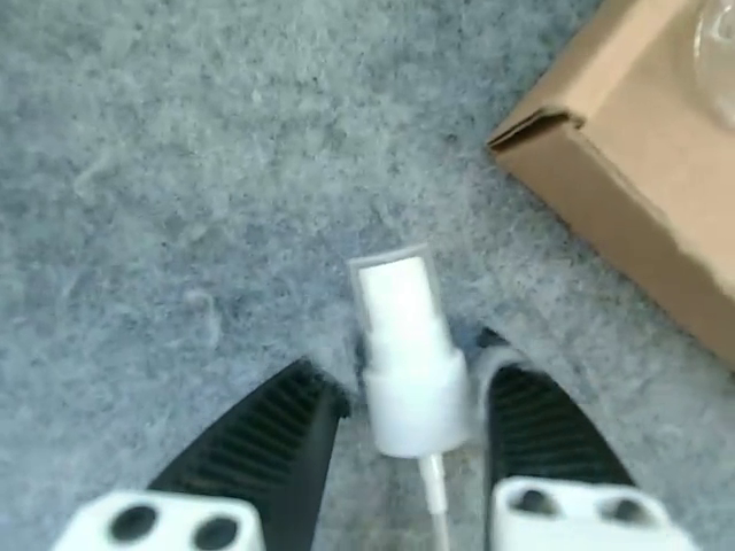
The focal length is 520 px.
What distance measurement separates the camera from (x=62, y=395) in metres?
0.12

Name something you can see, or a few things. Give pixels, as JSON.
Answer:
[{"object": "cardboard box", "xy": [621, 161]}]

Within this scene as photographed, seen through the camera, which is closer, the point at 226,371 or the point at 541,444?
the point at 541,444

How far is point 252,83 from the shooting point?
0.379 feet

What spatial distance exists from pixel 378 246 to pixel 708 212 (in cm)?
7.7

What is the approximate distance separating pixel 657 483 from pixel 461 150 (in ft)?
0.31

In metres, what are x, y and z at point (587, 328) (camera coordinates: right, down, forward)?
(0.053, 0.013, 0.124)

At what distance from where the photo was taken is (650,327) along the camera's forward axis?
125mm

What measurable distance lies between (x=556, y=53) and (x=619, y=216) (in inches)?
1.87

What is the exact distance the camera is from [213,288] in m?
0.12

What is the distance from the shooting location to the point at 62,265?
118 millimetres

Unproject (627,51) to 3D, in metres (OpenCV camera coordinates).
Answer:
(0.038, -0.033, 0.076)

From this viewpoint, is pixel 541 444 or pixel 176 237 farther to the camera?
pixel 176 237

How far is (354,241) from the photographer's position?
0.12m

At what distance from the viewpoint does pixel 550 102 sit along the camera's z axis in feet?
0.27

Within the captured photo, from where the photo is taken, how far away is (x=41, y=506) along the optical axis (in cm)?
12.4

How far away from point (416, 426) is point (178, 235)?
0.07 metres
